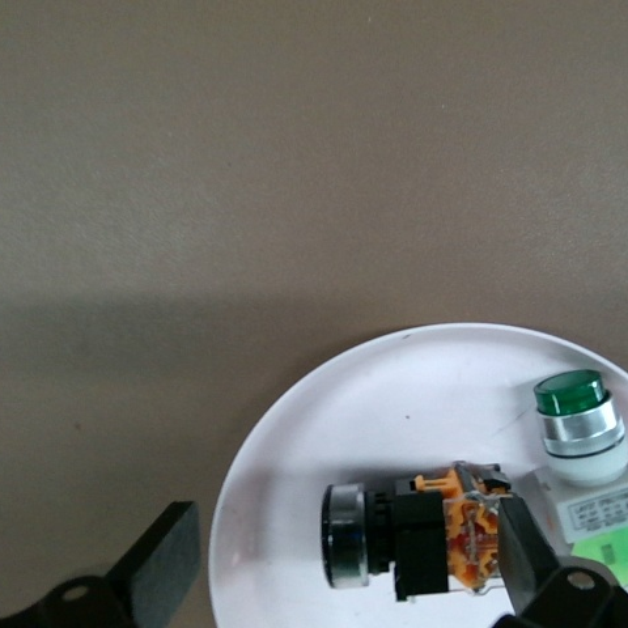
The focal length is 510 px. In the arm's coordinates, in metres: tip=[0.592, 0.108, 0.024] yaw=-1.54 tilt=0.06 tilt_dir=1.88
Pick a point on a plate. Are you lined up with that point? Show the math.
Plate: at (419, 399)
Spot straight below the gripper: (356, 490)
Gap right in the picture ~ 0.023 m
Gap up in the picture ~ 0.029 m
Picture right, in the arm's axes = (cos(yaw), sin(yaw)) = (cos(-1.54), sin(-1.54)) = (0.031, -1.000)
Picture up, in the arm's axes = (-sin(yaw), cos(yaw)) = (1.000, 0.031)
Move = gap right * picture right + gap up * picture up = 0.023 * (0.031, -1.000) + 0.029 * (1.000, 0.031) = (0.030, -0.022) m
New position = tip + move = (0.592, 0.108) + (0.030, -0.022) = (0.622, 0.086) m
Distance to move = sqrt(0.030**2 + (-0.022)**2) = 0.037 m
Lined up (within 0.02 m)? 0.037 >= 0.02, so no
